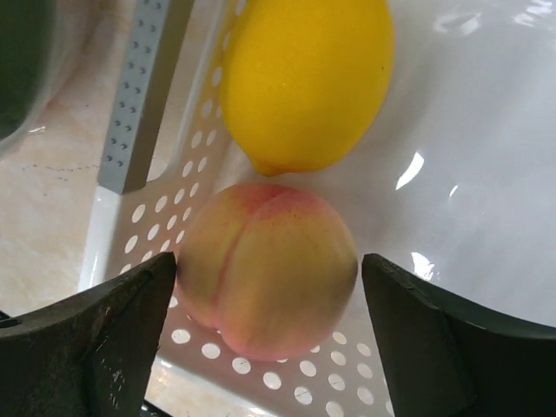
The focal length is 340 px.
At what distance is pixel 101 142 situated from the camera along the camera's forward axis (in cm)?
21.0

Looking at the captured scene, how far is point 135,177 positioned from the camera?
0.403 ft

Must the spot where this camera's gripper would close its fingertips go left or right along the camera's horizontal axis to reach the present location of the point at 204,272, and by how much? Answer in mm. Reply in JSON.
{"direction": "left", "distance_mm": 25}

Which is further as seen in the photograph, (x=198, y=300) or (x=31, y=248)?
(x=31, y=248)

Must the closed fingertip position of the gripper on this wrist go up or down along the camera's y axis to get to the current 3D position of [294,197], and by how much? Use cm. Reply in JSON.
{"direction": "up", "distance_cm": 2.6}

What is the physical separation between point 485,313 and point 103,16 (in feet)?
0.733

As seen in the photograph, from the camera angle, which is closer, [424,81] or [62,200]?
[424,81]

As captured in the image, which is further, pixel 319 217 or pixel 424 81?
pixel 424 81

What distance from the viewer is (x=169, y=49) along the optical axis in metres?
0.107

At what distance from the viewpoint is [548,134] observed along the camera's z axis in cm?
16.0

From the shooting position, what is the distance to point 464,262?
185mm

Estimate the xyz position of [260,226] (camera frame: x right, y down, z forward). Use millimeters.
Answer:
(-7, 6, 128)

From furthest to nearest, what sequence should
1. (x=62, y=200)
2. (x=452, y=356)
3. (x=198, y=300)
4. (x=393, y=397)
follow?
(x=62, y=200)
(x=198, y=300)
(x=393, y=397)
(x=452, y=356)

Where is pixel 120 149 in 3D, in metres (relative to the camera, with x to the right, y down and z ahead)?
(-0.053, -0.021, 0.114)

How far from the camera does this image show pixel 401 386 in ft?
0.343

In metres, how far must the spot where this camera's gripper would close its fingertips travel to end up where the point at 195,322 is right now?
0.049

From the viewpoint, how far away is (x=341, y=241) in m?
0.139

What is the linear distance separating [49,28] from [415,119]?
0.162 meters

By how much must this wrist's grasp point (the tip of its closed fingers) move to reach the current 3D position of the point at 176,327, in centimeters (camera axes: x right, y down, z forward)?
(-4.2, 3.3, 0.5)

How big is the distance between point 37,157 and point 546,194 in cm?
29.8

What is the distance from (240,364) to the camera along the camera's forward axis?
15.1 centimetres

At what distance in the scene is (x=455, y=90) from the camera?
0.162 metres

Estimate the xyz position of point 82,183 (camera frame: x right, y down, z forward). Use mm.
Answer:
(-128, -18, 221)

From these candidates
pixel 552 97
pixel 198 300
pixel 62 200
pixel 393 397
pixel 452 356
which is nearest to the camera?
pixel 452 356

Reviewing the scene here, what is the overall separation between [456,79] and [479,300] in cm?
12.0

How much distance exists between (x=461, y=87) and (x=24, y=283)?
1.046 feet

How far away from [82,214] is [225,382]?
0.513 ft
